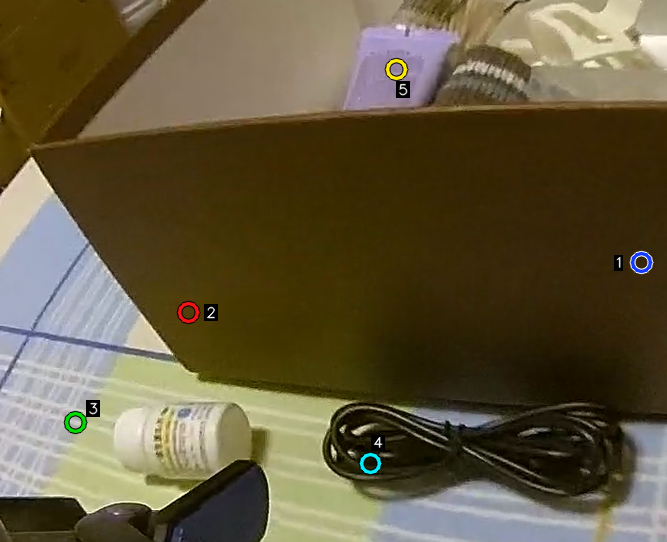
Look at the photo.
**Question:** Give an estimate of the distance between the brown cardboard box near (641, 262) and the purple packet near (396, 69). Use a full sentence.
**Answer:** The segment joining the brown cardboard box near (641, 262) and the purple packet near (396, 69) has a length of 17.3 cm.

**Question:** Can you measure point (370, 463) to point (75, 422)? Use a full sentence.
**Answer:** The vector from point (370, 463) to point (75, 422) has a length of 14.7 cm.

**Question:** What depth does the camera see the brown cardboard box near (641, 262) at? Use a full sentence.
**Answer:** The estimated depth of the brown cardboard box near (641, 262) from the camera is 15.2 cm.

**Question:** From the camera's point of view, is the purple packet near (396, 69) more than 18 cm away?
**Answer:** Yes

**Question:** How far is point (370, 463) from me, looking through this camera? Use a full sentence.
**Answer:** Looking through the camera, point (370, 463) is about 21.5 cm away.

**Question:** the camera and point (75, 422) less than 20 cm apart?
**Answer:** No

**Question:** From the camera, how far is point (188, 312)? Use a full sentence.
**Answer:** The distance between the lens and point (188, 312) is 24.2 cm.

